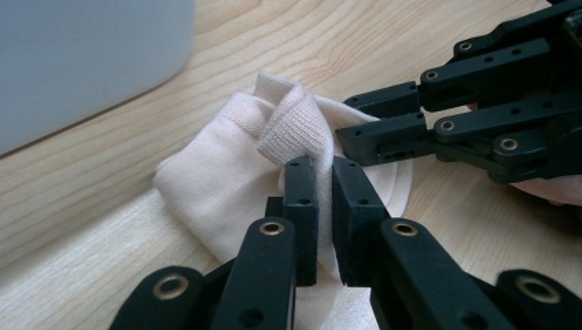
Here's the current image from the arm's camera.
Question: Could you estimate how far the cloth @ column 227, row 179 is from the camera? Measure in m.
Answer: 0.097

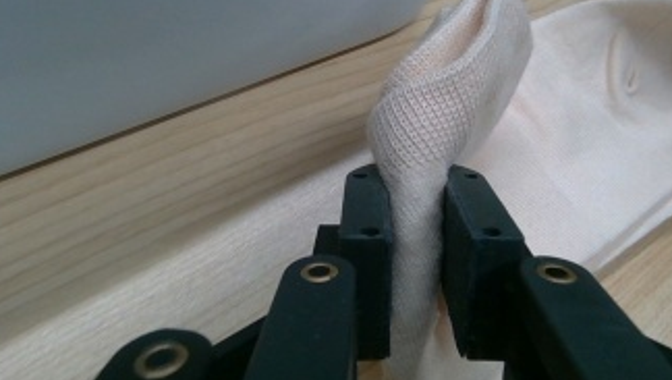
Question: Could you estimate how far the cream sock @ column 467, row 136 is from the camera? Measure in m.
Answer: 0.108

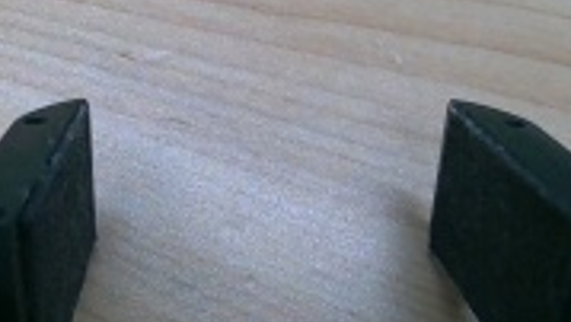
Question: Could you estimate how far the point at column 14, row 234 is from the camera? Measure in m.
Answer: 0.063

